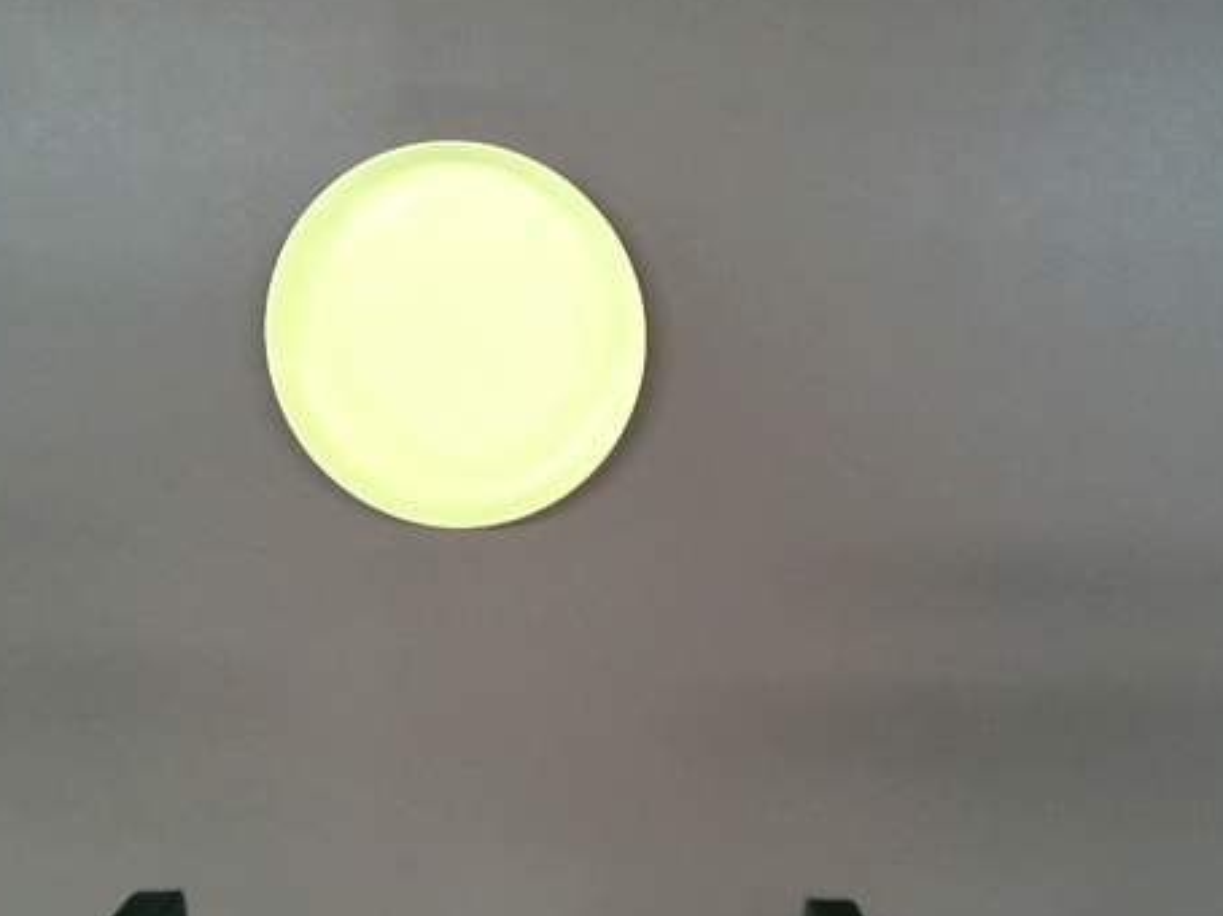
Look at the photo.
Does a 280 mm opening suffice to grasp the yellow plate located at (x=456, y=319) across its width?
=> yes
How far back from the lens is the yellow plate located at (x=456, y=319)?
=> 510 mm
